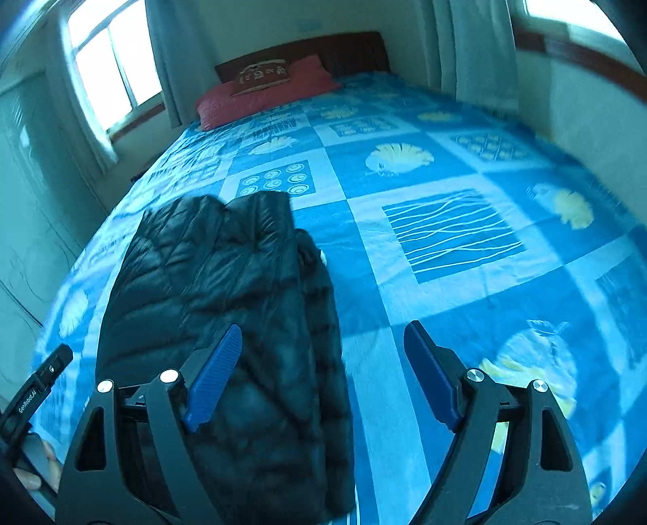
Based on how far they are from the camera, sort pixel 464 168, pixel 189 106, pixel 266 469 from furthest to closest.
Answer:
pixel 189 106 → pixel 464 168 → pixel 266 469

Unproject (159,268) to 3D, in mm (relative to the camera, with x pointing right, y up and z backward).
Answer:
(-155, -6, -198)

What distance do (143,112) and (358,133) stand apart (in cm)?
195.0

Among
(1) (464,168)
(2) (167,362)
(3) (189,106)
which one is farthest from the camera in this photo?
(3) (189,106)

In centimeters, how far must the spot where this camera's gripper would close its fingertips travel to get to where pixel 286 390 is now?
4.7

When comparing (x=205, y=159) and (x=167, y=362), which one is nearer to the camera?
(x=167, y=362)

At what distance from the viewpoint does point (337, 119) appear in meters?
0.686

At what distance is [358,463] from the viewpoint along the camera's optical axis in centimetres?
14.6

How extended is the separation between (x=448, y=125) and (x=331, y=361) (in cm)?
65.1

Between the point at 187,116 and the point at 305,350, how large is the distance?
1.851 metres

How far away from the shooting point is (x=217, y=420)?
110 mm

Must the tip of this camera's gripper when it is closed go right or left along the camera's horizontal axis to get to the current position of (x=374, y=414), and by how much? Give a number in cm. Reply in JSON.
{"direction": "right", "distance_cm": 3.9}

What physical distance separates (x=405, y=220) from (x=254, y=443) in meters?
0.301

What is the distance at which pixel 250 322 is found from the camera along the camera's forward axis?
15.4 cm

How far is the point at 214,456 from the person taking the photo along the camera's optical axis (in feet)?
0.314

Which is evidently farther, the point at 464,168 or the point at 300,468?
the point at 464,168

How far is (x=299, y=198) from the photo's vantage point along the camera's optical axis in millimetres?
408

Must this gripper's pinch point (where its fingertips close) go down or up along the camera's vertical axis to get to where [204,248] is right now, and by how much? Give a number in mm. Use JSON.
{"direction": "up", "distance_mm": 49}

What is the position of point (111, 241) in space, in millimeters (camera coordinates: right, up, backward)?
(-577, 54, -491)

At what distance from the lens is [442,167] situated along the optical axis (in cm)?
39.3

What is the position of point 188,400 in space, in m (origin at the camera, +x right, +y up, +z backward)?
(-0.046, -0.047, -0.065)

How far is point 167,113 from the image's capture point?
53.10 inches

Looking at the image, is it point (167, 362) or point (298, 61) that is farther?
point (298, 61)

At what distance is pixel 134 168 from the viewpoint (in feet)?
5.115

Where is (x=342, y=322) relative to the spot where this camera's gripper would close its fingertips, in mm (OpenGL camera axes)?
(16, -24, -112)

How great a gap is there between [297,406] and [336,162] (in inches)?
17.53

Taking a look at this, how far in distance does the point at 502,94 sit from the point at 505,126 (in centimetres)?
10.1
